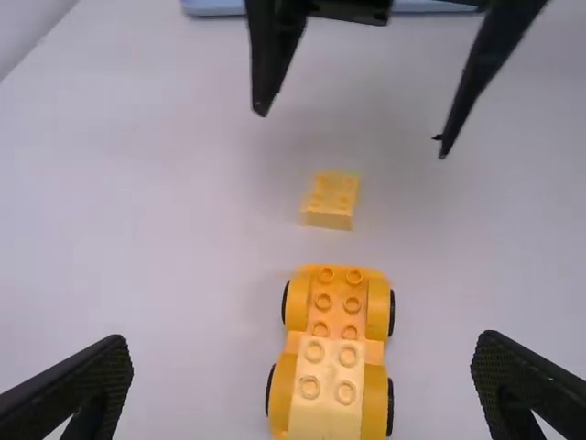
Judging by the image, how wide do you think the loose block located at (330, 199) is (meters)?
0.035 metres
Give me the depth of the pale yellow block located at (327, 396). Use meters.
0.159 metres
